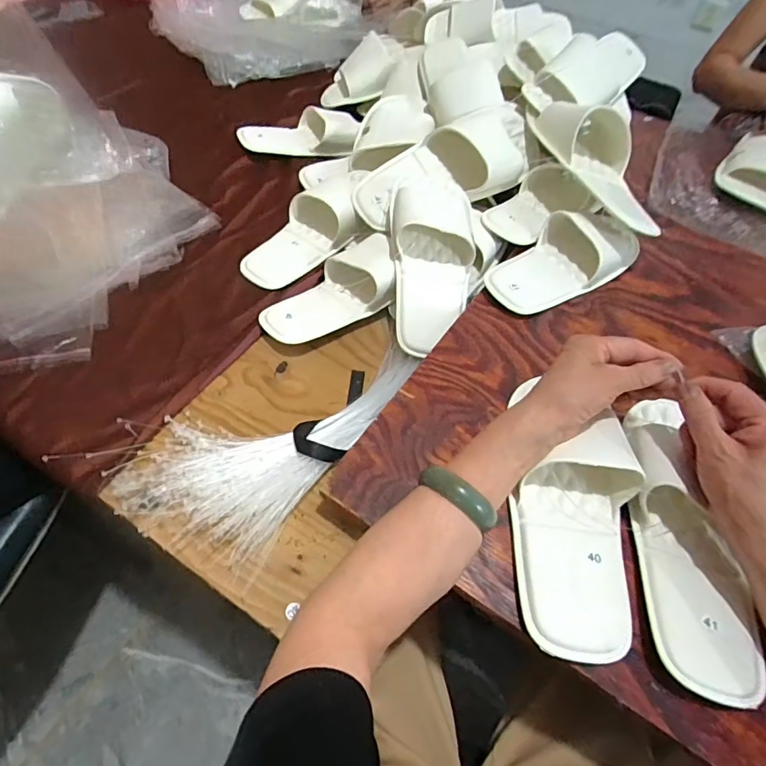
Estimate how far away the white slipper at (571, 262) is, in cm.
55.7
